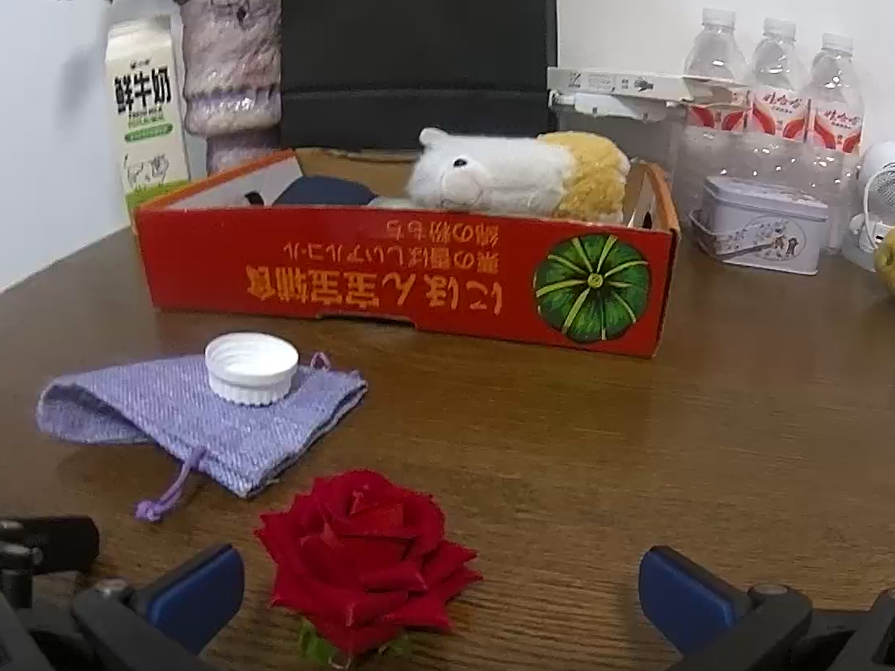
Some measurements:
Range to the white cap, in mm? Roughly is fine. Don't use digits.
two hundred forty-seven millimetres
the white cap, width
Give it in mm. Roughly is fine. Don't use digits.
forty millimetres
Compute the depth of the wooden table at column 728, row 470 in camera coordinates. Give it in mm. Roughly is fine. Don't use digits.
two hundred twenty-eight millimetres
